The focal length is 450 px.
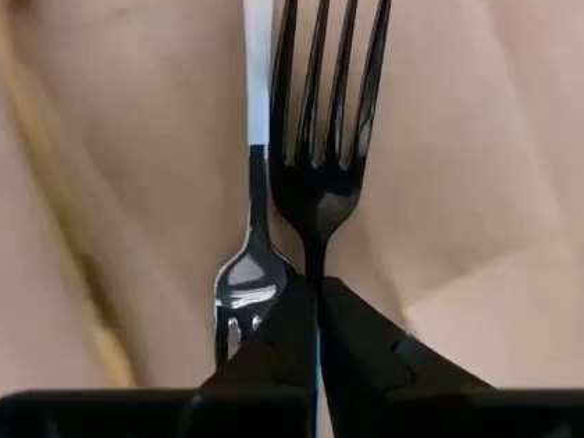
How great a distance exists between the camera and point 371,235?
3.98 inches

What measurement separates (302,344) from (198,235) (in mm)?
37

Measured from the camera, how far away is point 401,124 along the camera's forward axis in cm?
9.5

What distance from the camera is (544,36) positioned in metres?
0.09

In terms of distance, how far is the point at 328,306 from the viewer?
0.09 m

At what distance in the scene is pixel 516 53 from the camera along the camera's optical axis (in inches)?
3.65

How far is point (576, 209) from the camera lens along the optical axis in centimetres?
10.4

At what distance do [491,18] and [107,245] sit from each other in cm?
9.2

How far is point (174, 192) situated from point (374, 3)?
5.5 centimetres

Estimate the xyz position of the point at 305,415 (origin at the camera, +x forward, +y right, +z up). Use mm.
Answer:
(35, 1, -15)

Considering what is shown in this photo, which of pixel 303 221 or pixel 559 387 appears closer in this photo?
pixel 303 221

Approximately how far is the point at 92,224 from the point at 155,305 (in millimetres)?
22

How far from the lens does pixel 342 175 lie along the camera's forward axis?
0.10 meters

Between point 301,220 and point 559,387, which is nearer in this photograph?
point 301,220

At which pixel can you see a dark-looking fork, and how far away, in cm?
[319, 195], 9.5 cm

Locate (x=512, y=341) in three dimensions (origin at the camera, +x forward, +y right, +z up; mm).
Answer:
(113, 55, -30)

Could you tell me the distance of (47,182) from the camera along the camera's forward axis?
90 mm
